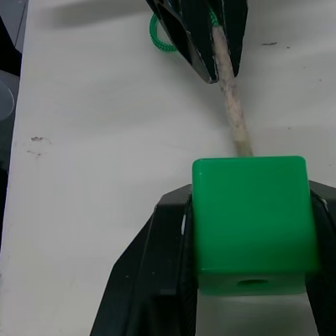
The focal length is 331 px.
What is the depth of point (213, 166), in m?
0.079
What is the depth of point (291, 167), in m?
0.078
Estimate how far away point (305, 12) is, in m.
0.133
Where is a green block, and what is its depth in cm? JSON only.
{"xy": [254, 219], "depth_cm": 7.3}
